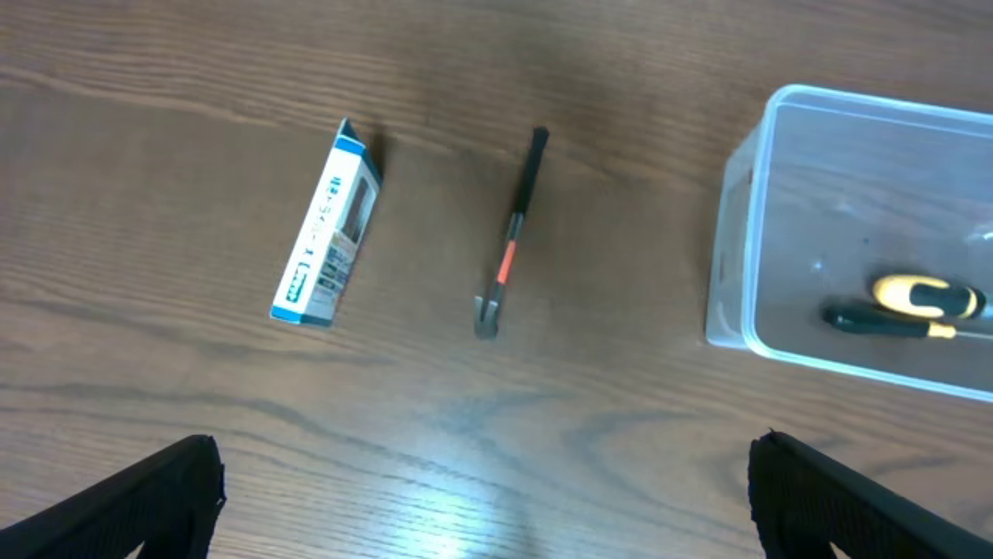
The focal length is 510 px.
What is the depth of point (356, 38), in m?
0.455
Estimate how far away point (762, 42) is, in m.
0.450
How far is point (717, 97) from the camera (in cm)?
44.1
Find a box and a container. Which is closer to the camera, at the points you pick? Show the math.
Box: pixel (332, 232), depth ≈ 34.5 cm
Container: pixel (857, 196), depth ≈ 42.1 cm
Compare the depths: 34.5 < 42.1
Answer: box
